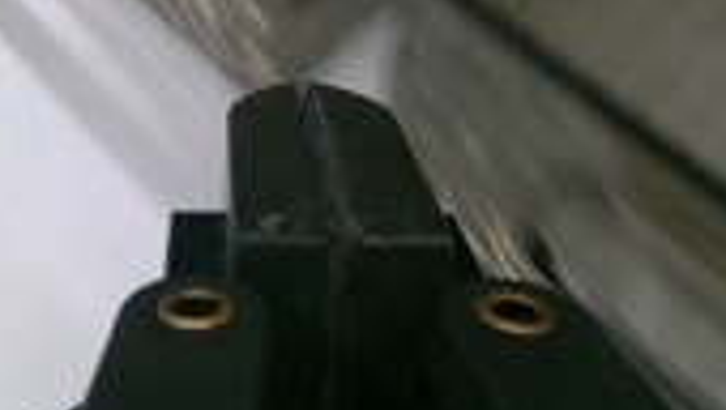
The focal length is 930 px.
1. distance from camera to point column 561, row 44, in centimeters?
21
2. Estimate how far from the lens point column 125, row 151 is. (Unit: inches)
7
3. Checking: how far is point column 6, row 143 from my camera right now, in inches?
7
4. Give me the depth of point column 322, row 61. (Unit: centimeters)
20
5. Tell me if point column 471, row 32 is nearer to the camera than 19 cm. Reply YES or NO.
YES
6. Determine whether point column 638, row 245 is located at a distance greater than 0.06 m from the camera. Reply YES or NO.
YES
